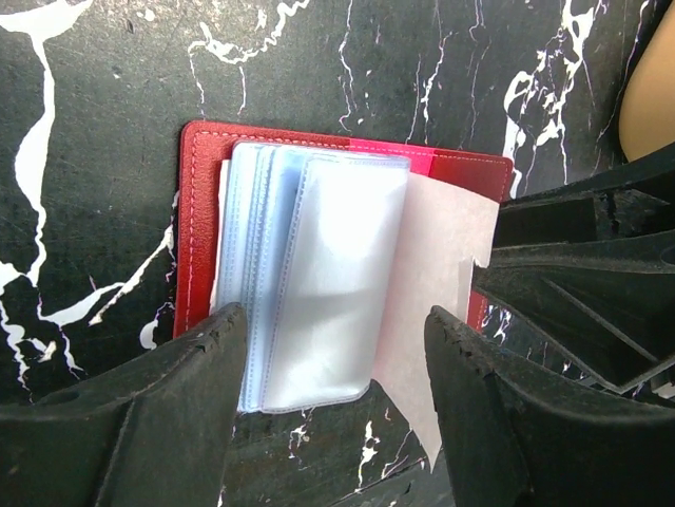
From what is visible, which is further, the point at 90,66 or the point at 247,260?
the point at 247,260

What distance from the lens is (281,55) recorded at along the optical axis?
0.462 feet

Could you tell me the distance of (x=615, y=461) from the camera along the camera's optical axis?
4.9 cm

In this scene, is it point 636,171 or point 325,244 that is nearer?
point 325,244

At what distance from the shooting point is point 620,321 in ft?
0.53

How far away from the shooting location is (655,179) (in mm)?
164

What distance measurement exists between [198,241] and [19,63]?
0.204ft

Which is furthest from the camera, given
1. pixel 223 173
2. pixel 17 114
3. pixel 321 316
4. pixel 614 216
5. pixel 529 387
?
pixel 614 216

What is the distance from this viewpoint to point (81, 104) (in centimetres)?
11.5

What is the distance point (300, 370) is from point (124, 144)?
9.2cm

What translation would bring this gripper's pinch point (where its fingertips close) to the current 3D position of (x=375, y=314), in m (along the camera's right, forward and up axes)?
(0.016, 0.021, -0.003)

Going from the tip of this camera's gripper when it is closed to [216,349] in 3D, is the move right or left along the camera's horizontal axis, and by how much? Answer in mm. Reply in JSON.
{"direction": "left", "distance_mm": 28}

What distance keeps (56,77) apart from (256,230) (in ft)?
0.21

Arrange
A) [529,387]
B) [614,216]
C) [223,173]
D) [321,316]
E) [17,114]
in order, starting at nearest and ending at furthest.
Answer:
[529,387]
[17,114]
[223,173]
[321,316]
[614,216]

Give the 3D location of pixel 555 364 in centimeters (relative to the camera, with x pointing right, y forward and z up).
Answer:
(16.1, 33.4, -8.3)

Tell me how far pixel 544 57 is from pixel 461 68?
0.06 meters

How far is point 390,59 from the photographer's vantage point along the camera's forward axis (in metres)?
0.17

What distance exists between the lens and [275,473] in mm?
198

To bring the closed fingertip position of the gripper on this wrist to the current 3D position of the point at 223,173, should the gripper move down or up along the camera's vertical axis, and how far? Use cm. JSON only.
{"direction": "up", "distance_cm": 4.3}

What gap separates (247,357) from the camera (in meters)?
0.15

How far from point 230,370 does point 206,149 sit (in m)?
0.06

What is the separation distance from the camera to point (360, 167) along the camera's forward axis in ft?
0.47

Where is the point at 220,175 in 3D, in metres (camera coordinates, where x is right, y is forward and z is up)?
(-0.035, 0.138, 0.023)

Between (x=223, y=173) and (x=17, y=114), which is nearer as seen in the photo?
(x=17, y=114)

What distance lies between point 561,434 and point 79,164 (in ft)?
0.40

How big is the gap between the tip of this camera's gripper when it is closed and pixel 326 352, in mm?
22

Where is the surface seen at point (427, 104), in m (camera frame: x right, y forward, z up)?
(0.036, 0.181, 0.059)
